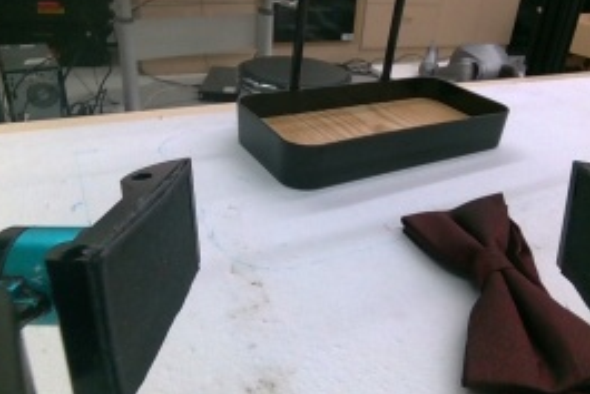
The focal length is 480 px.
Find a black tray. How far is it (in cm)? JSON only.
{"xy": [366, 152], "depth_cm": 30.4}
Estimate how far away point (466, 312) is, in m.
0.21
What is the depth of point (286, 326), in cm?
19.0
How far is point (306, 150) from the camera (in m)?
0.28
